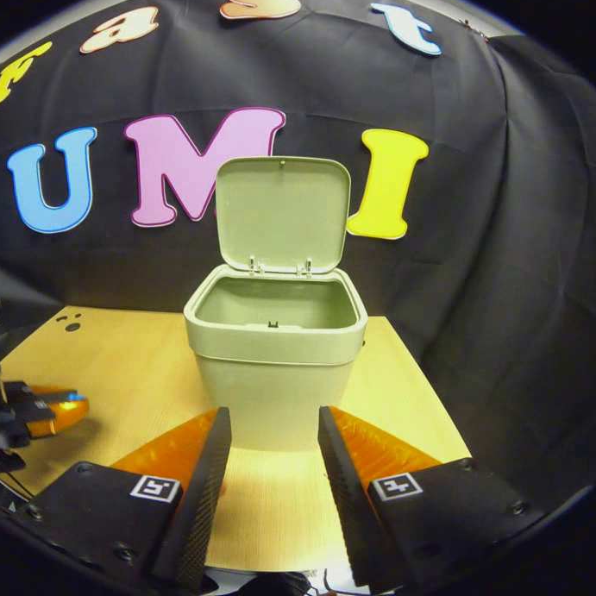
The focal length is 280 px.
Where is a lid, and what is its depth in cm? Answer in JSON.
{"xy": [281, 193], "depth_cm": 37.0}
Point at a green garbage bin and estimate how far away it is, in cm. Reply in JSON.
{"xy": [273, 310], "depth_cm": 49.5}
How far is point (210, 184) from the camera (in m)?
0.540
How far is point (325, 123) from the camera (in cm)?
46.3
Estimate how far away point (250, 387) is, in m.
0.296
